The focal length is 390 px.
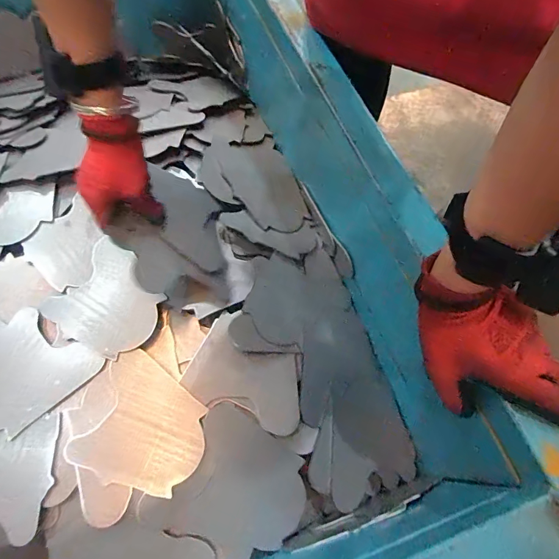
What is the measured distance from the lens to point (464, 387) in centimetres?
30.6

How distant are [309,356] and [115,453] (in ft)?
0.787

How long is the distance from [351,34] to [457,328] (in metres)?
0.349

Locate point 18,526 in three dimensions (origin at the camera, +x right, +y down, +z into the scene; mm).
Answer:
(-253, 239, 380)

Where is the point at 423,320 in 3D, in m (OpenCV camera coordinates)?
(0.116, 0.033, 0.317)

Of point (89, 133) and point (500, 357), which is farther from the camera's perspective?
point (89, 133)

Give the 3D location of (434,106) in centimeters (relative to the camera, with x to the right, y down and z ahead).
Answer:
(33.6, -37.6, 85.5)

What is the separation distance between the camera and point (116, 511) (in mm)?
392

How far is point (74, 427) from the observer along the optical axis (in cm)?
41.6

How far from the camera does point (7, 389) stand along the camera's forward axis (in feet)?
1.407

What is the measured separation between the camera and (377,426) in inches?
19.14

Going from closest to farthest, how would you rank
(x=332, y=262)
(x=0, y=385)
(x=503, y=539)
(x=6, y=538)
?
(x=503, y=539) → (x=6, y=538) → (x=0, y=385) → (x=332, y=262)

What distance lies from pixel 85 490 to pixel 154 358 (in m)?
0.144

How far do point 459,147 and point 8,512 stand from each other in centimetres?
97.9

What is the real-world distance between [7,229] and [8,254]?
35mm

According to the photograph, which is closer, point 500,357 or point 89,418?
point 500,357

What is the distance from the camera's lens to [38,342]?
1.503 ft

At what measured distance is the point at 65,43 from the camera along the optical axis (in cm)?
32.3

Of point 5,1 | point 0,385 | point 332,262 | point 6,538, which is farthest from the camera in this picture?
point 5,1

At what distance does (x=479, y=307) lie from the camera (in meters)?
0.293

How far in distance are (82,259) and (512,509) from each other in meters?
0.509

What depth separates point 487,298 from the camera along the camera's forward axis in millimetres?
290

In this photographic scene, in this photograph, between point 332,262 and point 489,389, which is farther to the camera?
point 332,262
